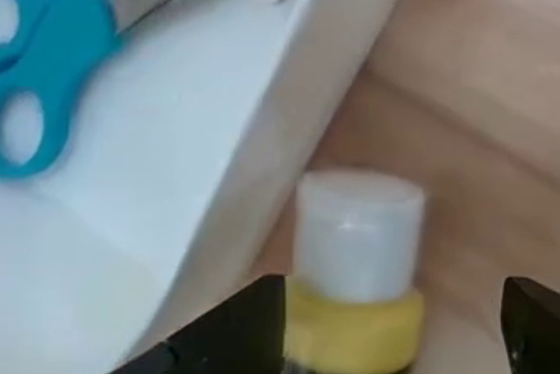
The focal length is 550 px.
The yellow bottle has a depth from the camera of 0.110 metres.
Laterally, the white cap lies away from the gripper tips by 0.007 metres to the left.
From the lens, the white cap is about 0.106 metres away.
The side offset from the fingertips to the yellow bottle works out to 0.009 metres to the left.
